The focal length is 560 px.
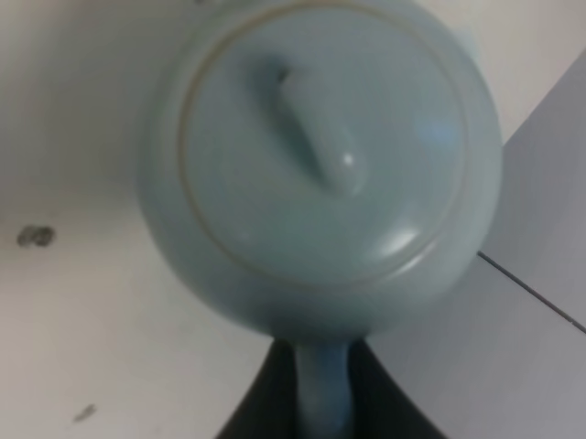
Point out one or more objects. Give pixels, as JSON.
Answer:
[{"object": "blue porcelain teapot", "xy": [320, 165]}]

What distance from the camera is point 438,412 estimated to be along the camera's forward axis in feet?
1.652

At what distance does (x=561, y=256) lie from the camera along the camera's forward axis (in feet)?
1.571

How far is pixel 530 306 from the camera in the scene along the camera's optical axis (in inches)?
19.20

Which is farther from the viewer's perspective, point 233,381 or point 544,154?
point 544,154

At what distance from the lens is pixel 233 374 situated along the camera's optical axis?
34.3 cm

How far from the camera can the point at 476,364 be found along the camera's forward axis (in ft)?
1.628

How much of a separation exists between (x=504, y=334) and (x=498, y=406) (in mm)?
61

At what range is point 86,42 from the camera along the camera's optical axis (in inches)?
6.34

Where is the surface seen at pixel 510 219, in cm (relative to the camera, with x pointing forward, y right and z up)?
(50.0, 19.2, 0.1)

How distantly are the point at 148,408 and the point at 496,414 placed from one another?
1.042ft

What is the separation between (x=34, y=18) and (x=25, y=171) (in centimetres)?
4.7

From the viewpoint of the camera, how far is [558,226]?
0.482 m

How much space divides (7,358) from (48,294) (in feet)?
0.103

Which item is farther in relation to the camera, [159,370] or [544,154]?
[544,154]

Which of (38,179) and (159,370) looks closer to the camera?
(38,179)

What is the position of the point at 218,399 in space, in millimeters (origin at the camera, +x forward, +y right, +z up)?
(347, -48, -111)

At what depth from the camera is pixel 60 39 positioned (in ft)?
0.511
